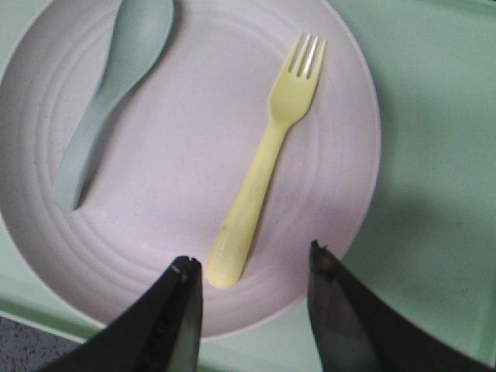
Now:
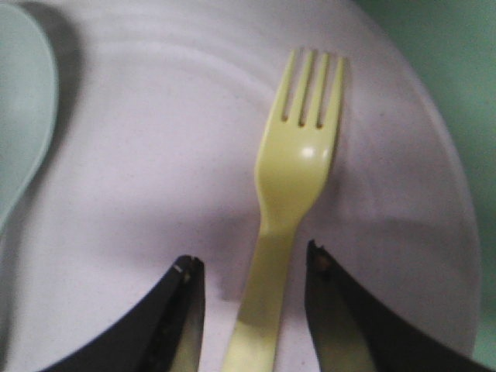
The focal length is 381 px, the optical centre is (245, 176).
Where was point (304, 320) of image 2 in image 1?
[282, 193]
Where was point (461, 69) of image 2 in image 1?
[390, 62]
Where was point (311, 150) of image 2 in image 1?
[301, 91]
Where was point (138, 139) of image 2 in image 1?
[203, 70]
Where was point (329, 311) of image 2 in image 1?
on the gripper
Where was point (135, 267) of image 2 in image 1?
[185, 146]
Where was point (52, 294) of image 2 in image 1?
[129, 155]
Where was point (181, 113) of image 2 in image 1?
[232, 60]
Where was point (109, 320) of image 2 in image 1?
[162, 177]
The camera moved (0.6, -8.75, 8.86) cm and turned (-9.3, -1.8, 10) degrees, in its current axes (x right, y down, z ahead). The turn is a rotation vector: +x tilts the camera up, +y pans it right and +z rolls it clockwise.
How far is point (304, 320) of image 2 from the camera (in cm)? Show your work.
In image 1: (282, 193)
Lens distortion: small
With the camera's turn undone = (282, 193) rotated by (9.3, 1.8, -10) degrees = (291, 123)
Disparity in y = 123 - 320 = -197 px
Pixels from centre = 123 - 176 = -53 px
Depth = (focal length · move down - pixels from centre · move ahead) / disparity = (381 · (-8.75) - (-53) · 8.86) / (-197) = (-3333.75 - (-469.58)) / (-197) = -2864.17 / (-197) = 14.5 cm
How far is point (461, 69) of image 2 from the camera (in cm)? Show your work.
In image 1: (390, 62)
Lens distortion: small
With the camera's turn undone = (390, 62) rotated by (9.3, 1.8, -10) degrees = (385, -39)
Disparity in y = -39 - 69 = -108 px
Pixels from centre = -39 - 176 = -215 px
Depth = (focal length · move down - pixels from centre · move ahead) / disparity = (381 · (-8.75) - (-215) · 8.86) / (-108) = (-3333.75 - (-1904.9)) / (-108) = -1428.85 / (-108) = 13.2 cm
